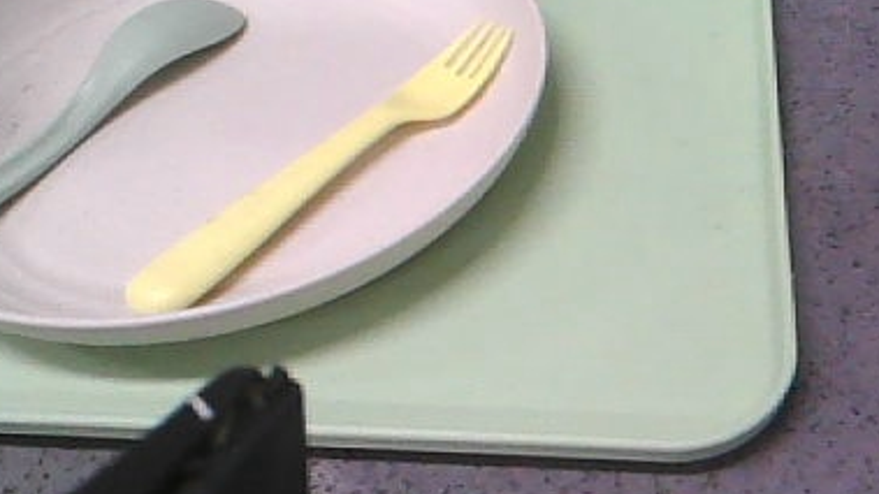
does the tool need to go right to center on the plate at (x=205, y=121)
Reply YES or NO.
NO.
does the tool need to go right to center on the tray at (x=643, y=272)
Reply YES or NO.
YES.
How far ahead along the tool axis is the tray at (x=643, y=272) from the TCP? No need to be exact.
Around 21 cm forward.
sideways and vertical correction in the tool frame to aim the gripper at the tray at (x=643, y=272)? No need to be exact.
The alignment correction needed for the tray at (x=643, y=272) in the end effector's frame is 1 cm right and 9 cm down.
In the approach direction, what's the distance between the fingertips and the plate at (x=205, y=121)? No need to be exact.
28 cm ahead.
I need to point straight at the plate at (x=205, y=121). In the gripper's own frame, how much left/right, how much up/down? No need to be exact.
It's 14 cm left and 7 cm down in the gripper's frame.
